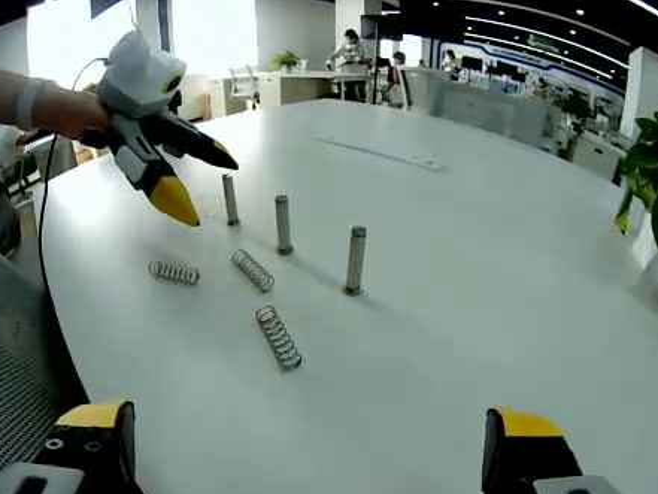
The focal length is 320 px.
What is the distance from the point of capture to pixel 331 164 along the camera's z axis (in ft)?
1.731

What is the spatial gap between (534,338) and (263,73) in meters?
4.168

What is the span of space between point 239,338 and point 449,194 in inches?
14.38

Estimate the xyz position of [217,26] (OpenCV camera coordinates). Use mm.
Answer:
(-1482, -3146, 3463)

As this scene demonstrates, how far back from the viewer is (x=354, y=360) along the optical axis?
20.4 centimetres

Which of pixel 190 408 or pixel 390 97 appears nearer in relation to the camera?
pixel 190 408

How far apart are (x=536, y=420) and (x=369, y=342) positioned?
15.2 centimetres

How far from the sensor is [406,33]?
237.1cm

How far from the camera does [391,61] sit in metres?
3.508

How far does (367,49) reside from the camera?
11.672 ft

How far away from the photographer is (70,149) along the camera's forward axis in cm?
171.3

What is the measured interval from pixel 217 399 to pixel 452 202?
385mm

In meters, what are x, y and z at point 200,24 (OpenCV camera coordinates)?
(-1.671, -3.104, 3.308)

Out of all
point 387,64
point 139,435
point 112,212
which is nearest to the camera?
point 139,435

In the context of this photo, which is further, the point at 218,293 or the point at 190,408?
the point at 218,293

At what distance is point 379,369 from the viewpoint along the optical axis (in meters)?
0.198

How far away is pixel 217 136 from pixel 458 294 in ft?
2.209

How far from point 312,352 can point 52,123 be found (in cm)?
30.2

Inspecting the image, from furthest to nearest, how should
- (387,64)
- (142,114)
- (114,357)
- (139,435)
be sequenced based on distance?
(387,64)
(142,114)
(114,357)
(139,435)

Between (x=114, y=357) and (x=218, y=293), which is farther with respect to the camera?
(x=218, y=293)

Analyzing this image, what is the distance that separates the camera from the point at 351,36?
11.796 ft

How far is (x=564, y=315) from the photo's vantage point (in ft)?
0.780

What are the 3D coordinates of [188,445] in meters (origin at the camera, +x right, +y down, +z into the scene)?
(-0.078, 0.113, 0.142)
